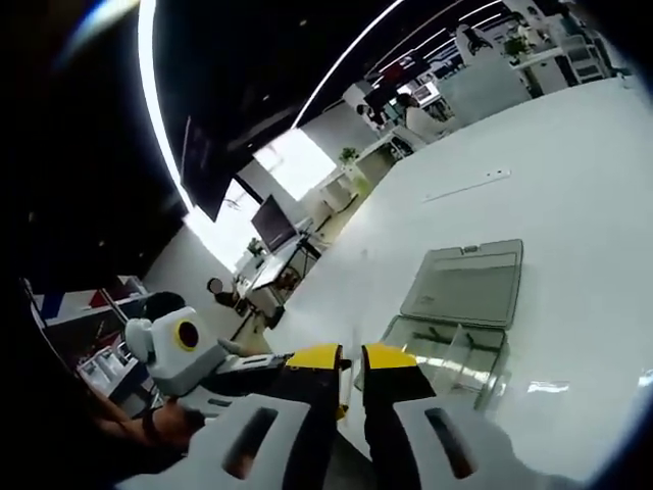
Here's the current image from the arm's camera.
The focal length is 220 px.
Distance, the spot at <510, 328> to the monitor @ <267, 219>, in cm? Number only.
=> 104.2
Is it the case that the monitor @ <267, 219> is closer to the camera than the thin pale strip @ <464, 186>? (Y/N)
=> N.
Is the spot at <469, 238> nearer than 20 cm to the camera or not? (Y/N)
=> N.
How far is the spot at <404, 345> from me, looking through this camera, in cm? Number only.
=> 28.5
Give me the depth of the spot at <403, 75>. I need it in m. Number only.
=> 2.035
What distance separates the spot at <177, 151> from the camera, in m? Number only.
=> 2.114
